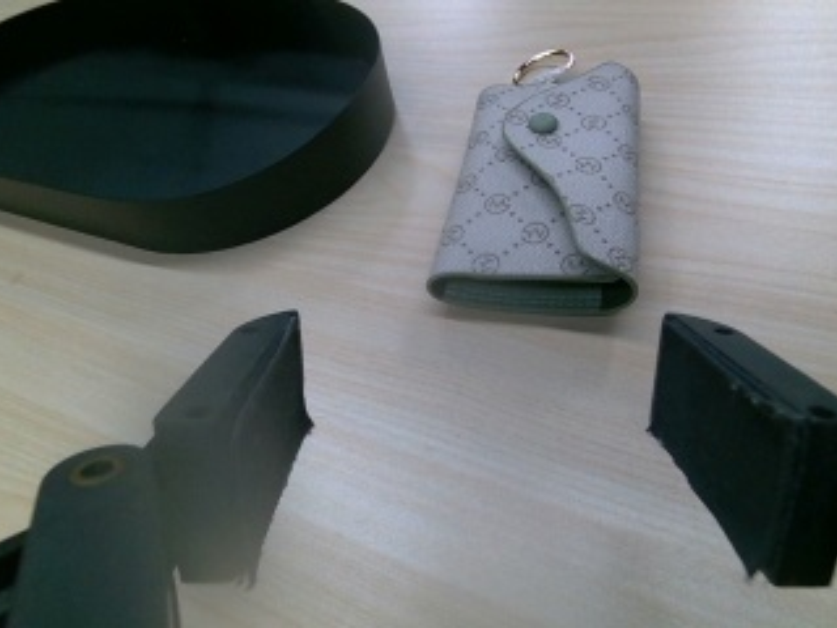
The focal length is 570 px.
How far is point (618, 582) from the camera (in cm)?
13.5
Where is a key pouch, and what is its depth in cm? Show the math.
Pixel: (547, 197)
Edge pixels: (458, 183), (635, 191)
Apparent size = sqrt((635 - 458)^2 + (191 - 183)^2) = 177 px
Real size ≈ 5.9 cm
Distance = focal length * real size / apparent size = 570 * 5.9 / 177 = 19.0 cm
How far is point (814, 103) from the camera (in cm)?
22.2
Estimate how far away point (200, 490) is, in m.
0.068
